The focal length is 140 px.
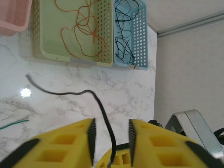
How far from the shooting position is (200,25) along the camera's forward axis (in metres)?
0.719

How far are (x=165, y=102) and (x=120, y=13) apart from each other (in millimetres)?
537

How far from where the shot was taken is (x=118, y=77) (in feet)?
1.839

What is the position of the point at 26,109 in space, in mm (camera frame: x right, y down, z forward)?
(-200, 61, 320)

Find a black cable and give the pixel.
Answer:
(102, 109)

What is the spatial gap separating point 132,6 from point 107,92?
38.9 centimetres

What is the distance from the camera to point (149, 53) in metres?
0.751

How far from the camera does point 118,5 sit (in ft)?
1.839

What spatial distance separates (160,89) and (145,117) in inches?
8.88

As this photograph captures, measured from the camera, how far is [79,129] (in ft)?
0.244

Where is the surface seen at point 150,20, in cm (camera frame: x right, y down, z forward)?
(22.3, -35.7, 76.1)

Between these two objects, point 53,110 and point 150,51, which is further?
point 150,51

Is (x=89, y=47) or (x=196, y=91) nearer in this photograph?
(x=89, y=47)

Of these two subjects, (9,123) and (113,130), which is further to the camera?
(113,130)

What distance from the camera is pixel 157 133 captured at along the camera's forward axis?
0.234ft

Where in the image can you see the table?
(35, 82)

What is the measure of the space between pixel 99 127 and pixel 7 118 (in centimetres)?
26.9

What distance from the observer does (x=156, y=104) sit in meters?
0.832

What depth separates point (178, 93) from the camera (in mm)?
755
